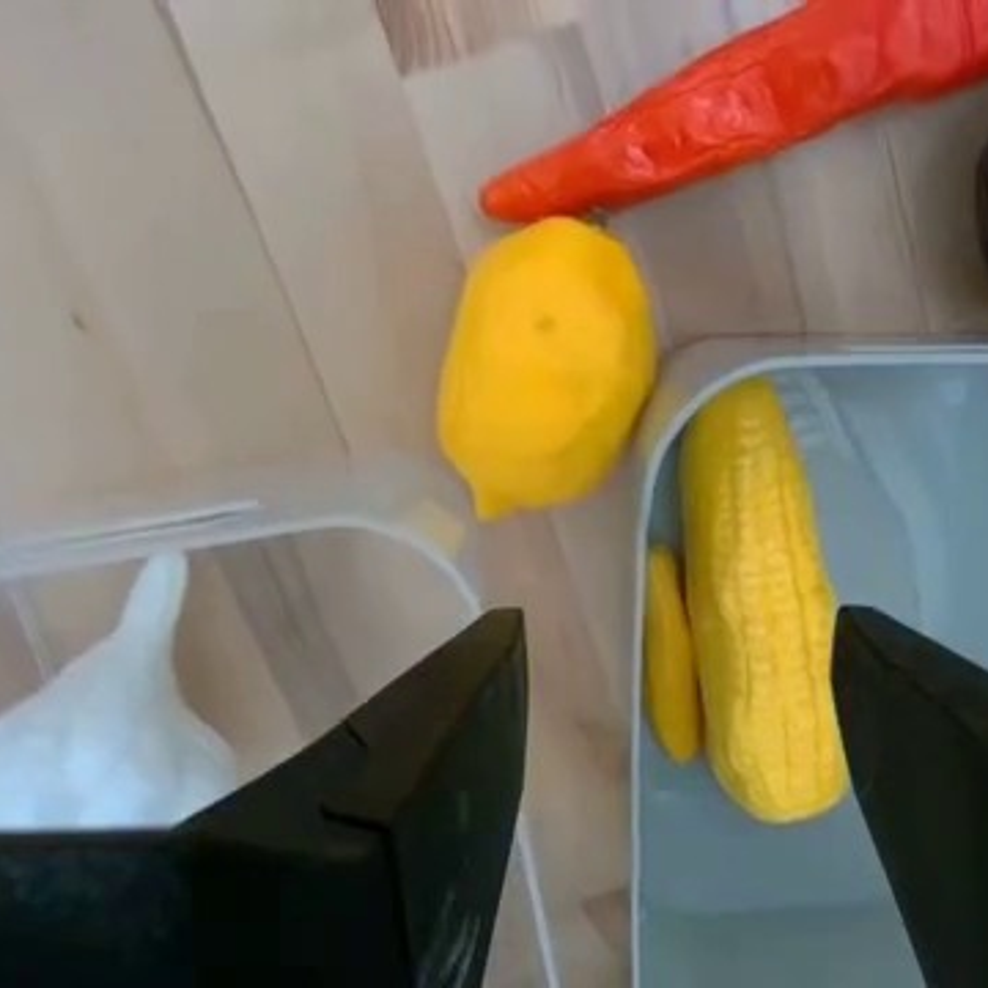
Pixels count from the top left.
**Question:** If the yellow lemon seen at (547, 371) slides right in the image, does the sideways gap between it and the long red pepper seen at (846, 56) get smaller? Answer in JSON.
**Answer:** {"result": "yes"}

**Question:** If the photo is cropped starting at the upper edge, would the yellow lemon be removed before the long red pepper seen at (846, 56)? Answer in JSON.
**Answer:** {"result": "no"}

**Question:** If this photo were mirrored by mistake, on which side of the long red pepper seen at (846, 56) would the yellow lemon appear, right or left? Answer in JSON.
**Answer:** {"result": "right"}

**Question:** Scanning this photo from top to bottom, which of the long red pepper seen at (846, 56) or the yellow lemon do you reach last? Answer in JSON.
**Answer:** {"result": "the yellow lemon"}

